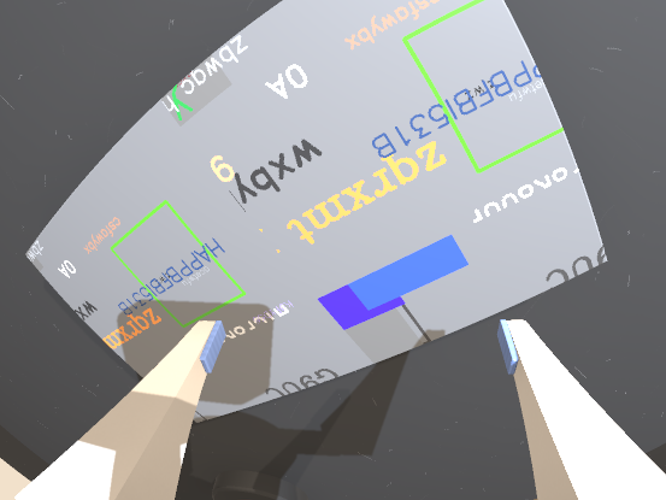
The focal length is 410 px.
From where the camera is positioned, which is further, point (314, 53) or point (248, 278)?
point (248, 278)

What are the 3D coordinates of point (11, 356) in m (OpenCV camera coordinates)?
(-0.302, 0.097, 0.297)

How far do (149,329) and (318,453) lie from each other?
165 mm

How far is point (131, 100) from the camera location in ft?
0.533

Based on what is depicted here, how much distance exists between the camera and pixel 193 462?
33.1cm

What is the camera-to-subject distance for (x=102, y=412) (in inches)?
12.26

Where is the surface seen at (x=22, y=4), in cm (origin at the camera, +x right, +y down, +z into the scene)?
(-15.8, -11.8, 14.0)

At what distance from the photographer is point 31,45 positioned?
15.1cm

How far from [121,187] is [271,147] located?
0.231 feet

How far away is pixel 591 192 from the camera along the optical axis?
0.512 feet

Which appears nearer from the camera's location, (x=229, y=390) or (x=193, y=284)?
(x=193, y=284)

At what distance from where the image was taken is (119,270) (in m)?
0.183

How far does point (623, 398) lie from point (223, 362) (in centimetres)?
26.3

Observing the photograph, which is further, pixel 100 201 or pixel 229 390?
pixel 229 390

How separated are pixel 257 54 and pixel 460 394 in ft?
0.702

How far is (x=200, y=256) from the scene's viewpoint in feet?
0.560

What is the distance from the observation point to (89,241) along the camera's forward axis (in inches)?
6.93
